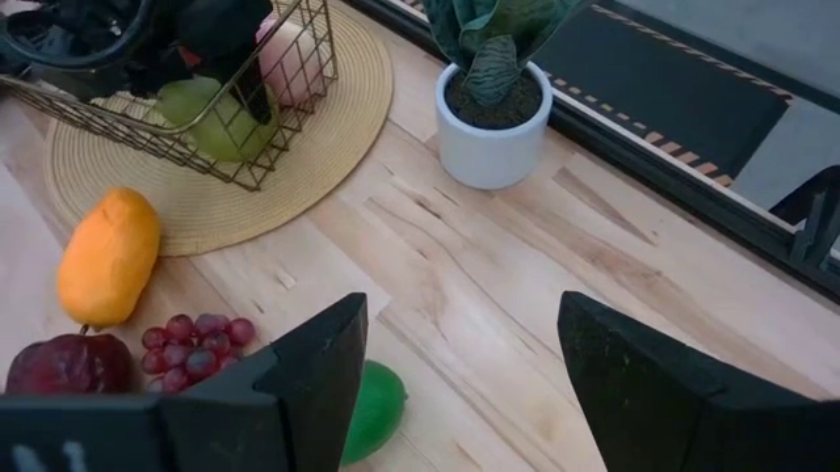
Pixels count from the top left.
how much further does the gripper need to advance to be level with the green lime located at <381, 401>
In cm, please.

11.4 cm

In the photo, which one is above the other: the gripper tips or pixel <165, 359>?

the gripper tips

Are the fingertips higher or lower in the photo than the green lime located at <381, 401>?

higher

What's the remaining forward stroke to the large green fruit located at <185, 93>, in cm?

27.4 cm

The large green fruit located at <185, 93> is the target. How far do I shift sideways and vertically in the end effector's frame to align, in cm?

20.9 cm to the left and 4.7 cm up

